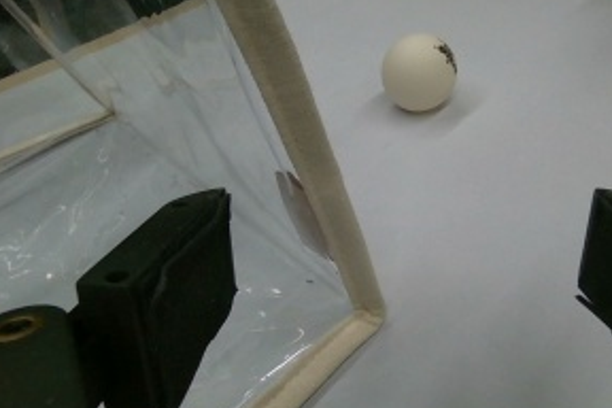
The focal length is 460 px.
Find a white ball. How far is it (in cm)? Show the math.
Position in the image: (417, 62)
Endpoints: (419, 35), (419, 111)
Size in the image = 111 − 35 = 76 px
Physical size ≈ 3.8 cm
Depth = focal length × physical size ÷ size in the image = 460 × 3.8 ÷ 76 = 23.0 cm
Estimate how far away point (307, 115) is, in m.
0.108
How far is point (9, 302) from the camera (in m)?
0.193
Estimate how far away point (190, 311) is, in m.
0.079
